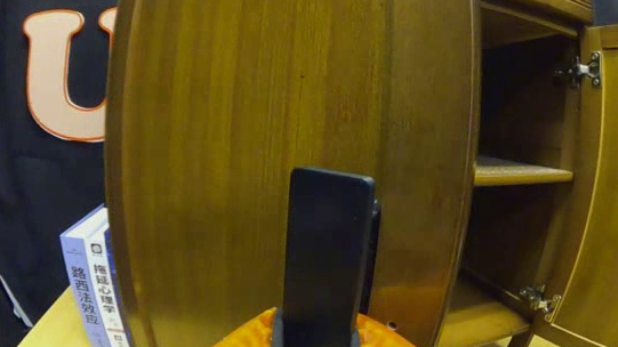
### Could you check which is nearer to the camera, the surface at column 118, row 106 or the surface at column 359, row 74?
The surface at column 359, row 74.

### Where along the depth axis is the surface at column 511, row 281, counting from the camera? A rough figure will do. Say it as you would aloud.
Fifty-two centimetres.

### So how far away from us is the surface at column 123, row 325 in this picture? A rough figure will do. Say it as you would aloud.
Forty-four centimetres.

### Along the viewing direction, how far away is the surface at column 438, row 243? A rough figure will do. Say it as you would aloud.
Thirteen centimetres.

